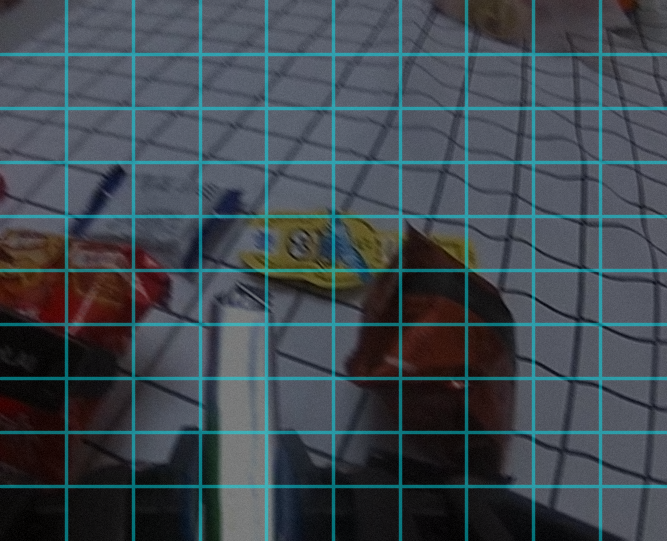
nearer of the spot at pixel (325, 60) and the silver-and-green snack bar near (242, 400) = The silver-and-green snack bar near (242, 400)
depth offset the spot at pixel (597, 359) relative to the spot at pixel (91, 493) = 0.181 m
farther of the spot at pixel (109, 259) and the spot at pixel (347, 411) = The spot at pixel (347, 411)
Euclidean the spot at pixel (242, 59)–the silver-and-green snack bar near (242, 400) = 0.364 m
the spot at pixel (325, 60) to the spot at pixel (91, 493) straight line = 0.406 m
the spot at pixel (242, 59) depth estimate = 0.428 m
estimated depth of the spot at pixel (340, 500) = 0.092 m
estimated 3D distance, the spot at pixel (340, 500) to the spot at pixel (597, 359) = 0.210 m
